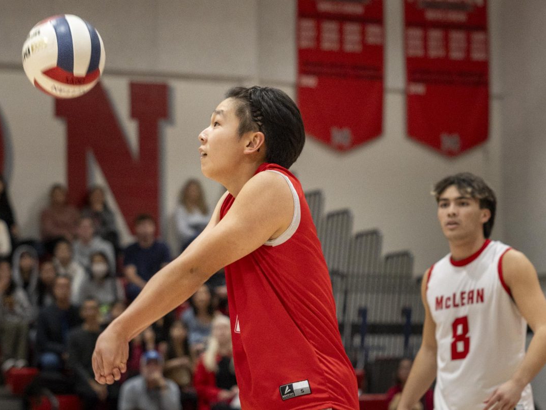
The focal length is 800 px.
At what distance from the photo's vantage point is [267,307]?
2.61 metres

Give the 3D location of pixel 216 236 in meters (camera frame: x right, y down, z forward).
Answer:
(-0.18, 0.10, 2.50)

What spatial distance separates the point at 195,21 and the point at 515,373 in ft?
34.6

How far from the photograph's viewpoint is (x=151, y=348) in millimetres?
9306

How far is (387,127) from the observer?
47.0 ft

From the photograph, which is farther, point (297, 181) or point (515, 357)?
point (515, 357)

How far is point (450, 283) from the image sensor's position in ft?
13.8

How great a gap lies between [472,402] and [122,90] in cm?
1007

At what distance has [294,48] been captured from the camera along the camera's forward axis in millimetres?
13903

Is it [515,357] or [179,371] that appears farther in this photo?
[179,371]

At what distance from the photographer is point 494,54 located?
14.9m

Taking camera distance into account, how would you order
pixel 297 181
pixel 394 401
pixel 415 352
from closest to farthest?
1. pixel 297 181
2. pixel 394 401
3. pixel 415 352

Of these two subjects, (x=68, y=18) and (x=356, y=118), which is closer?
(x=68, y=18)

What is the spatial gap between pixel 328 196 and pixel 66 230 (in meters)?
4.52

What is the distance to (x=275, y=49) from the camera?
13.8 meters

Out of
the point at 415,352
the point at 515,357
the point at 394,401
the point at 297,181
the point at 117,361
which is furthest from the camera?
the point at 415,352

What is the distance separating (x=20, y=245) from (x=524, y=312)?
8.84m

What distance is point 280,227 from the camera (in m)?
2.63

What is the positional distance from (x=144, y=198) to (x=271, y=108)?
10389 millimetres

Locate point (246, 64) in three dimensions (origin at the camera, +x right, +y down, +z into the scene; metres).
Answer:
(-0.44, -2.35, 13.46)

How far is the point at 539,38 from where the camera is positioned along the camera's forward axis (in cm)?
1385

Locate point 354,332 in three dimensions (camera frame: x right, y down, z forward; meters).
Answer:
(1.29, 2.02, 12.70)

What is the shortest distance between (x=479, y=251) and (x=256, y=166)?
5.94 ft
